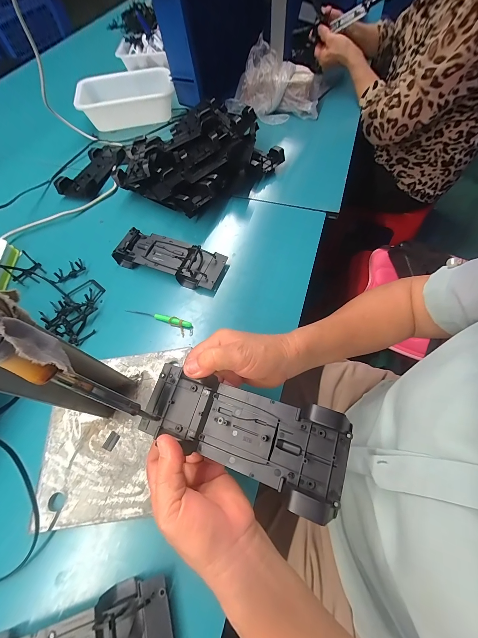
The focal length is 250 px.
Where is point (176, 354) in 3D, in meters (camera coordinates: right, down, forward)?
(-0.091, 0.052, 0.371)

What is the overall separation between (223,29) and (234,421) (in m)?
0.843

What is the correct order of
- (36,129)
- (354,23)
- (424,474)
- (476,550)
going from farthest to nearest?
1. (354,23)
2. (36,129)
3. (424,474)
4. (476,550)

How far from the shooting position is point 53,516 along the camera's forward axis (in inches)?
11.52

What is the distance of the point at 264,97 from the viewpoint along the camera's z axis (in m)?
0.650

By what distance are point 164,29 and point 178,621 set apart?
1000 millimetres

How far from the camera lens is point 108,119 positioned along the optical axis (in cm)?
64.9

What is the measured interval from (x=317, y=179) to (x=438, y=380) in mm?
752

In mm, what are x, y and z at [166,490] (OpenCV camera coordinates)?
(-60, 140, 208)

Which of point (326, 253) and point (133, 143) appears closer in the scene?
point (133, 143)

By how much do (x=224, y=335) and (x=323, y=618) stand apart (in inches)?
9.97

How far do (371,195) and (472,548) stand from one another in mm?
931

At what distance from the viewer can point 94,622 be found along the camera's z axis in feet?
0.782

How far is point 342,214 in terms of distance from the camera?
948 millimetres

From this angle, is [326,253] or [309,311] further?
[326,253]

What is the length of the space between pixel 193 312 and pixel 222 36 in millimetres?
688

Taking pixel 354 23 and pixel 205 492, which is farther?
pixel 354 23

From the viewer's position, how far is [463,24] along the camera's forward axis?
0.555 metres

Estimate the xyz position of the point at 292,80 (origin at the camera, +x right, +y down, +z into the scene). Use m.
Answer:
(0.137, -0.611, 0.650)

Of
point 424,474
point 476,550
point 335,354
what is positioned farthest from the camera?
point 335,354

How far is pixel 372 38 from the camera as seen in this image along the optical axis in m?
0.812

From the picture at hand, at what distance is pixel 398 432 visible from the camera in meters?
0.249

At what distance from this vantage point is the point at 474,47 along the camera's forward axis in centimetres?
53.9
